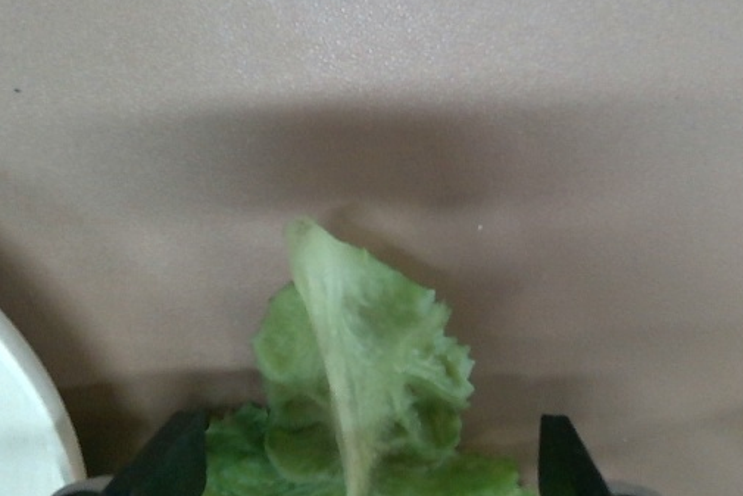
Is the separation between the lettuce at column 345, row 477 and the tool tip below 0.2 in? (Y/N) N
